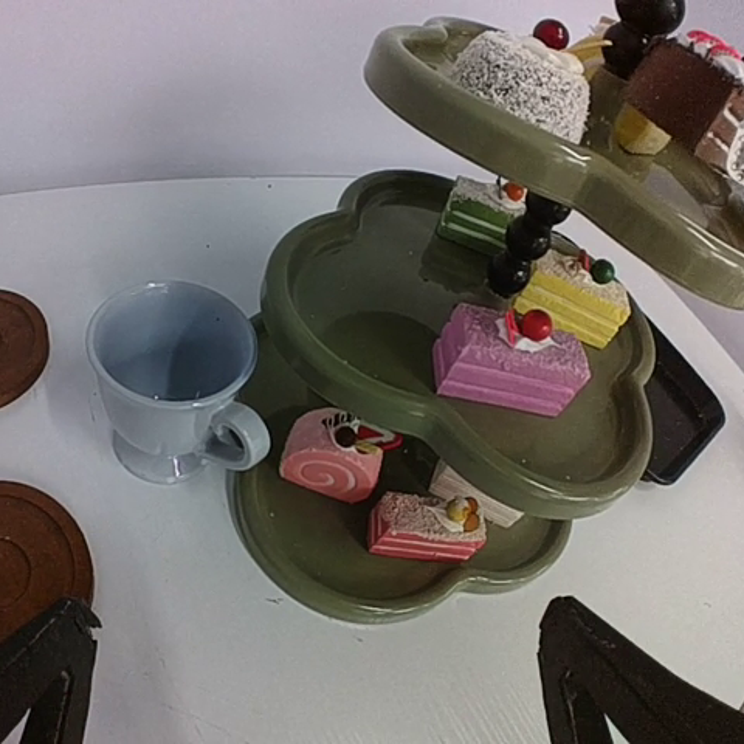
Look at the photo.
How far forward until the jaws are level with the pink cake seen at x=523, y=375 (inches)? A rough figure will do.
5 inches
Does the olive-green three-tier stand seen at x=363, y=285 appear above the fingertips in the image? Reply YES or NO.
YES
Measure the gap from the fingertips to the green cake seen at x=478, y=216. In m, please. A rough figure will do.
0.27 meters
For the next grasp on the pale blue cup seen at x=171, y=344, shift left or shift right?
left
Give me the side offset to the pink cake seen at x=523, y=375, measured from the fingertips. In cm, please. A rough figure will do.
right 9 centimeters
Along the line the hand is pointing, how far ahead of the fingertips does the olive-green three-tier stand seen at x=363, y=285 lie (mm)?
198 millimeters
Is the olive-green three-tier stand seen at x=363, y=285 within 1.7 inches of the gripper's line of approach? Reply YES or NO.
YES
